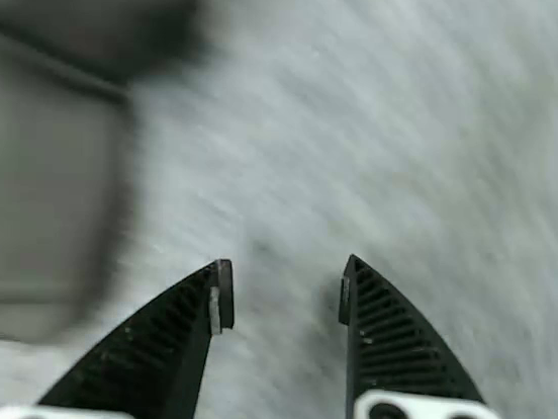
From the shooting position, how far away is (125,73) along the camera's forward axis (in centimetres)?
13.0

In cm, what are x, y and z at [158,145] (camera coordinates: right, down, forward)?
(-3.6, -1.9, 13.5)

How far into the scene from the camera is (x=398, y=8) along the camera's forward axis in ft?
0.438

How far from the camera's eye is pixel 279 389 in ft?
0.490

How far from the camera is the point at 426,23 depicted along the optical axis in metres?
0.135

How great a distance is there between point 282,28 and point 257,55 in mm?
10

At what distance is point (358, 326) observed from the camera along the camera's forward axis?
0.101 meters

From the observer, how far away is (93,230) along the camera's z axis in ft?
0.445

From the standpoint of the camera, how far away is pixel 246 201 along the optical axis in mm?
140

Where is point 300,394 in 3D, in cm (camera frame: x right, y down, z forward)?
(0.7, 5.9, 15.0)

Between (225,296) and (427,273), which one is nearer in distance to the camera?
(225,296)

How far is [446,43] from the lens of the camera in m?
0.136

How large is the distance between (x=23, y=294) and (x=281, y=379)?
8.3 centimetres

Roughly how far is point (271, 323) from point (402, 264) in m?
0.045

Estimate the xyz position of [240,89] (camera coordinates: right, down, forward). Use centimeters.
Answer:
(-1.1, -3.5, 13.4)

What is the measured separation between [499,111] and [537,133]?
0.044ft

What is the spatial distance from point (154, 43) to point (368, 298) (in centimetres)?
9.0

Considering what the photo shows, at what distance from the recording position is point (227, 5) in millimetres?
130
